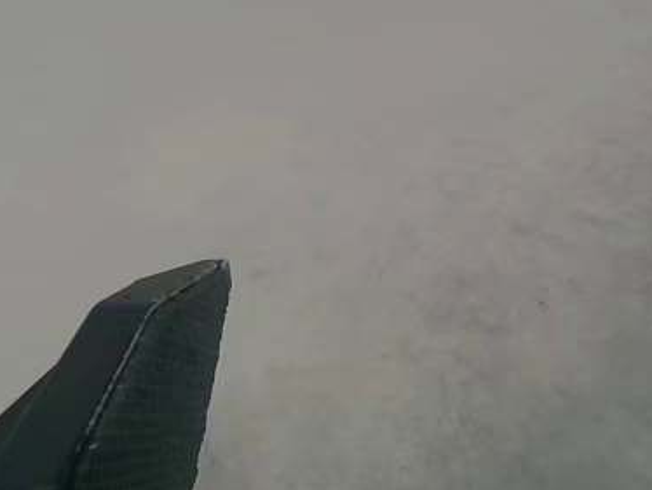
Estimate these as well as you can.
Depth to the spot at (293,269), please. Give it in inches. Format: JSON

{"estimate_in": 9}

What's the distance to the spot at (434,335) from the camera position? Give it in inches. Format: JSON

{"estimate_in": 7}

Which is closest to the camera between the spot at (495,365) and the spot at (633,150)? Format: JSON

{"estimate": "spot at (495,365)"}

